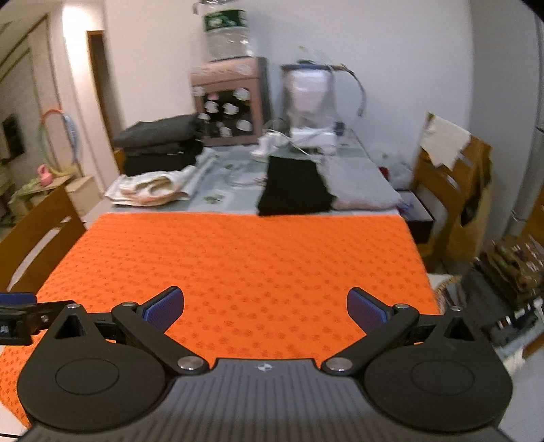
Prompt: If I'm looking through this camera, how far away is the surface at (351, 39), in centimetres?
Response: 83.2 cm, roughly.

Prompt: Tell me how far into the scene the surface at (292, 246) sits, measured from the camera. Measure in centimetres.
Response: Somewhere near 46.8 cm.

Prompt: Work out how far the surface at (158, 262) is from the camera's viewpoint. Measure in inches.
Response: Roughly 18.4 in from the viewpoint.

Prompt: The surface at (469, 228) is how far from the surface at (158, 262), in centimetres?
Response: Roughly 88.9 cm in a straight line.

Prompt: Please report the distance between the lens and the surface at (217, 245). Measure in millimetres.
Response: Close to 492 mm.

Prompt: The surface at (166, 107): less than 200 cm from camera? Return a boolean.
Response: True

